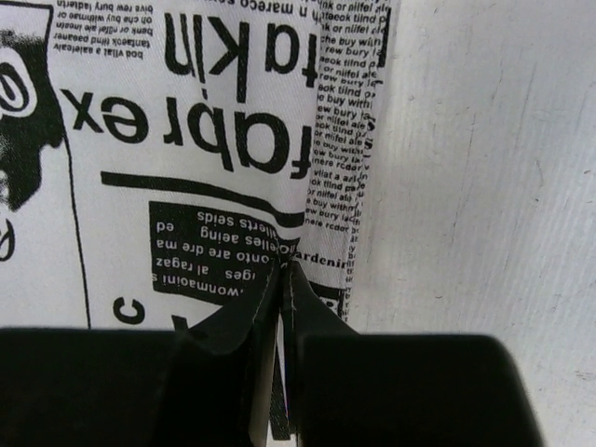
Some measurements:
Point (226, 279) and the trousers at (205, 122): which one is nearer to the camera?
the trousers at (205, 122)

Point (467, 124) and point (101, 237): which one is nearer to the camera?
point (467, 124)

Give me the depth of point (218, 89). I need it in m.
0.13 m

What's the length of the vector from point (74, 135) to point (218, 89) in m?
0.06 m

